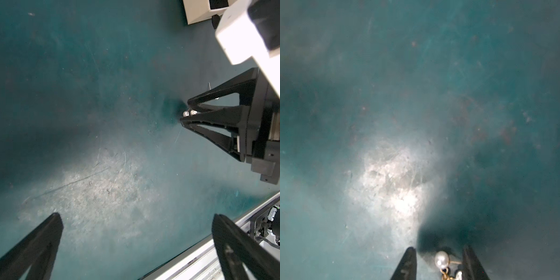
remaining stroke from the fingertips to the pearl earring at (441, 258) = 0.7 centimeters
